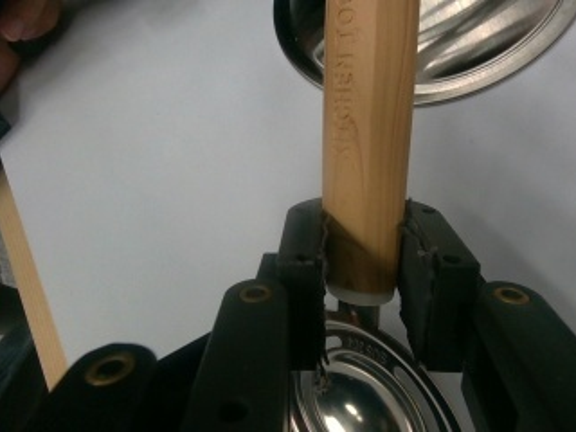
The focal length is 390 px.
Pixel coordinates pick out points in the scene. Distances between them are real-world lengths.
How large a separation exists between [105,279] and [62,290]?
1.04 inches

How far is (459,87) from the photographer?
0.156 m

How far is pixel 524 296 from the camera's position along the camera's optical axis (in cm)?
6.9

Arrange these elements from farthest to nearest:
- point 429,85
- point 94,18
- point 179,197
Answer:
1. point 94,18
2. point 179,197
3. point 429,85

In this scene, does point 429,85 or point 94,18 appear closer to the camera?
point 429,85

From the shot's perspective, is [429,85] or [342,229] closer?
[342,229]

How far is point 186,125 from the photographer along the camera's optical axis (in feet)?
0.689

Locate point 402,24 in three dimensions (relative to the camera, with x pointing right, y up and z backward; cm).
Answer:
(2.5, 4.1, -8.2)

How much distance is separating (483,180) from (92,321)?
186 mm

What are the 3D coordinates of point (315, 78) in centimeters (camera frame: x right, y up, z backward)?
(1.4, 6.6, -18.6)

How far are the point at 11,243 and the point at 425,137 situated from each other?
0.257 m

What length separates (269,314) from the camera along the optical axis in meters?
0.068

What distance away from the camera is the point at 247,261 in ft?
0.567

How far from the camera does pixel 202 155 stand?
200 millimetres

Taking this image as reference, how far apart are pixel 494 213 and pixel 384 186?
74 mm

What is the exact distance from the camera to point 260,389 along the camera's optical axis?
2.05 inches

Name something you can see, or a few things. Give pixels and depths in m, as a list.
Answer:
- handle [368, 135]: 0.087 m

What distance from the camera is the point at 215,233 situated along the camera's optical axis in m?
0.183
